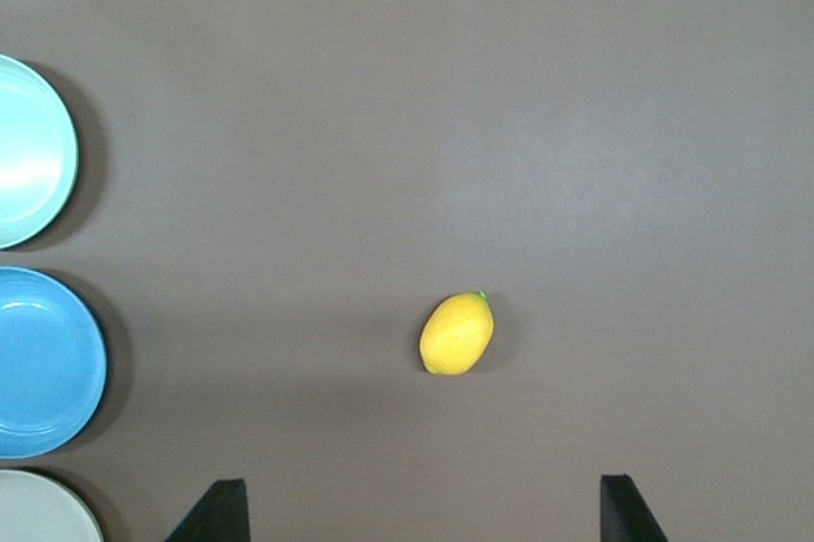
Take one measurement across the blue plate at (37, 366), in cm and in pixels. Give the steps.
Real span: about 18.9 cm
Edge pixels: (37, 272), (37, 454)
Apparent span = 454 - 272 = 182 px
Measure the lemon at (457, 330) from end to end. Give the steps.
Real span: about 7.6 cm
Edge pixels: (457, 295), (457, 374)
Apparent span = 374 - 295 = 79 px
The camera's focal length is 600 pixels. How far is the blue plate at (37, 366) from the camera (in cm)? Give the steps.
Depth = focal length * real span / apparent span = 600 * 18.9 / 182 = 62.3 cm
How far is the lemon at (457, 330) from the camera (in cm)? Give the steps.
Depth = focal length * real span / apparent span = 600 * 7.6 / 79 = 57.7 cm
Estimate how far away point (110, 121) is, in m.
0.623
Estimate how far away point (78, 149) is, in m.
0.620
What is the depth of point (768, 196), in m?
0.615
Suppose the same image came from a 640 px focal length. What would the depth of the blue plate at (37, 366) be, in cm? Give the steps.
Depth = focal length * real span / apparent span = 640 * 18.9 / 182 = 66.5 cm
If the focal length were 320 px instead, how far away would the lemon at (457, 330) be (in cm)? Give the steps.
Depth = focal length * real span / apparent span = 320 * 7.6 / 79 = 30.8 cm
